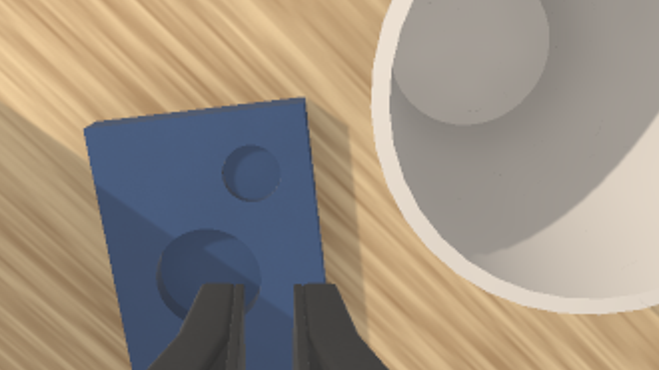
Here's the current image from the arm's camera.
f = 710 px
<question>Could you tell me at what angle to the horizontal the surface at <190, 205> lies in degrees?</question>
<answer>roughly 0°</answer>
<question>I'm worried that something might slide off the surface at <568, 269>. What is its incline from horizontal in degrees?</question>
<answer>roughly 84°</answer>
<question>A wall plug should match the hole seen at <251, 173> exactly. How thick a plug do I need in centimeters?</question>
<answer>roughly 1.8 centimetres</answer>
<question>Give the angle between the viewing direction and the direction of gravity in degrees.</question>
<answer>roughly 15°</answer>
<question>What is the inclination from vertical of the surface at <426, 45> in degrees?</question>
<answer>roughly 90°</answer>
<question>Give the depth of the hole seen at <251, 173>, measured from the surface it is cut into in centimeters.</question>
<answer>roughly 0.4 centimetres</answer>
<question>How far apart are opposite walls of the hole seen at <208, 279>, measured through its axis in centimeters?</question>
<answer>roughly 3.5 centimetres</answer>
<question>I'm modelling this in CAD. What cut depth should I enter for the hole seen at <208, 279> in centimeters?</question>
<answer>roughly 0.8 centimetres</answer>
